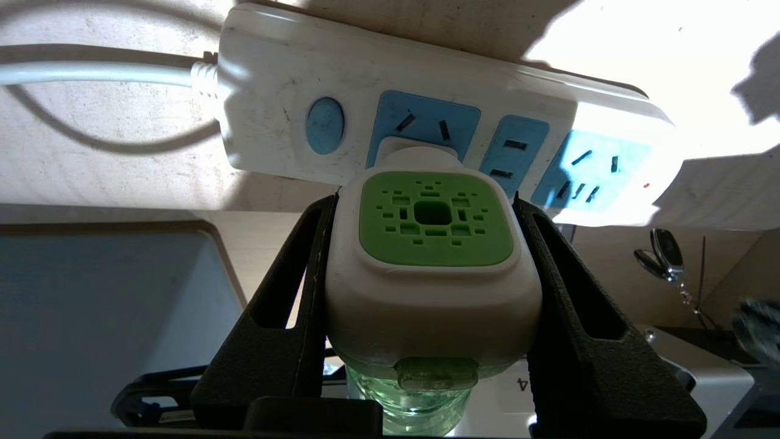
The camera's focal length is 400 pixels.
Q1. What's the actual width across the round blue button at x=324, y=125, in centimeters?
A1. Best guess: 1.3 centimetres.

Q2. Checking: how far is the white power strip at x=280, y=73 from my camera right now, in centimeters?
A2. That's 12.5 centimetres.

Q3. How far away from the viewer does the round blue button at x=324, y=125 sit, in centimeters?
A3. Looks like 13.7 centimetres.

